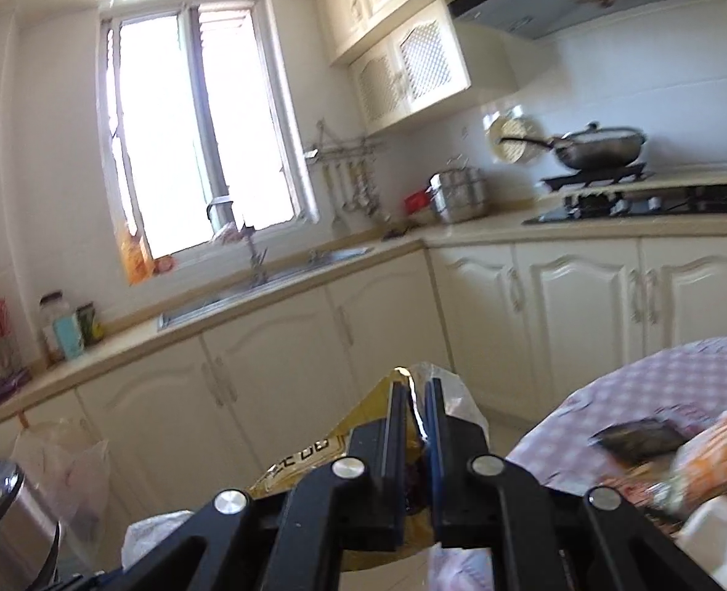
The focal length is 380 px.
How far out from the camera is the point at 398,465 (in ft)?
0.270

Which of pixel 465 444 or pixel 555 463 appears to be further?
pixel 555 463

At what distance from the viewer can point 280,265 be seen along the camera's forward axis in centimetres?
169.5

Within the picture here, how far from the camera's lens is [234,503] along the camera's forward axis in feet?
0.222

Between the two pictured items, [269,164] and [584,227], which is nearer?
[584,227]

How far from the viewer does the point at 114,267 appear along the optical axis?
1.337 meters

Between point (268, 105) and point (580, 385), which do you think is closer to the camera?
point (580, 385)

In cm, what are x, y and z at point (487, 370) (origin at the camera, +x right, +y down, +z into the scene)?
(46.4, 28.3, 135.9)

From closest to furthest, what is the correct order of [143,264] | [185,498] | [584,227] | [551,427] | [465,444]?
1. [465,444]
2. [551,427]
3. [584,227]
4. [185,498]
5. [143,264]

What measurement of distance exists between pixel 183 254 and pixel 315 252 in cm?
62.4

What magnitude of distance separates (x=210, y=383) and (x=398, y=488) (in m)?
1.081

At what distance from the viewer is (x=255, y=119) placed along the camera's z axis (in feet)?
5.763

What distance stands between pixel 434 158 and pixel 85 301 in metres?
1.847

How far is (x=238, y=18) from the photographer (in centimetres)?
163.1

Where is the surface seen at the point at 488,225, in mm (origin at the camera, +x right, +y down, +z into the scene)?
(429, -246, 1253)

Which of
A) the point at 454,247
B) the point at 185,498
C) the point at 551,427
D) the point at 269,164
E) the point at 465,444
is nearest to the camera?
the point at 465,444

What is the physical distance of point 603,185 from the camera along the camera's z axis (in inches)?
35.84

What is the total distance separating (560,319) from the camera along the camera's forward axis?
1.011 meters

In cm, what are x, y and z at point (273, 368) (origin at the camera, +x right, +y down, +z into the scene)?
(-27.8, 22.0, 113.2)

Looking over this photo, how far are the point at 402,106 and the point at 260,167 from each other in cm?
75.9

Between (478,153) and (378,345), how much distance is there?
3.507ft

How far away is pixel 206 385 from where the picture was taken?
102.4 cm

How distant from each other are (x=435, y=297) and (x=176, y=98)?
5.113 ft
